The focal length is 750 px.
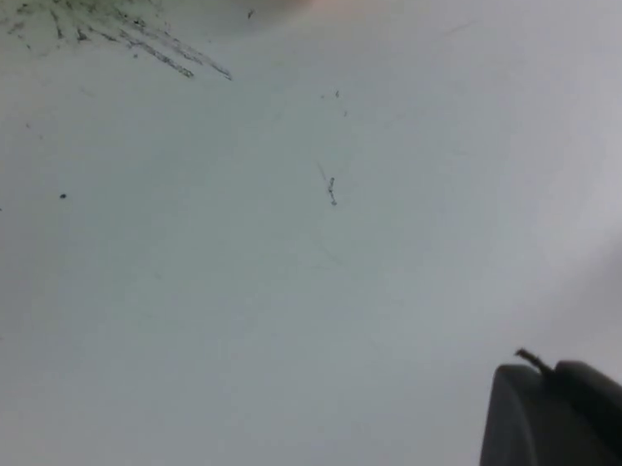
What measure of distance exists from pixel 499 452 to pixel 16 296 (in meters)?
0.278

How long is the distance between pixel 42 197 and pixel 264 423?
6.08 inches

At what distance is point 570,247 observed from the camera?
437mm

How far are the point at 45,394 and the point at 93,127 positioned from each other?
0.477 ft

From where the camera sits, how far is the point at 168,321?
0.354 metres

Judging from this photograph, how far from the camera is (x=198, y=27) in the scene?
0.443 m

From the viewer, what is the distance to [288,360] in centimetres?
36.4

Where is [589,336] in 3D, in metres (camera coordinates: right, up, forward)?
(0.148, -0.055, 0.417)

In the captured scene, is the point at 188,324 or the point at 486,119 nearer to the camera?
the point at 188,324

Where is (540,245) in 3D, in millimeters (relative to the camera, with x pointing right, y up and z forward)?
(128, -7, 434)

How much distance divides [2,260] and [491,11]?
1.147 feet

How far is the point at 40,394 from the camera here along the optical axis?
1.054ft

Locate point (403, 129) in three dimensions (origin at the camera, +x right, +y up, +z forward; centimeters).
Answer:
(5.5, 6.2, 45.1)

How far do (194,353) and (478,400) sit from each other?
0.145 meters

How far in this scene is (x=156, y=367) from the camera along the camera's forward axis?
342 mm

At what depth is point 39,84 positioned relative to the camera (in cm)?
39.4

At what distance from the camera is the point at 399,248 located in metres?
0.413

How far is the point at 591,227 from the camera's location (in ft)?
1.456

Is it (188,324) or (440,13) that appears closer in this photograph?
(188,324)

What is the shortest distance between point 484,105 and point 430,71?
39 millimetres
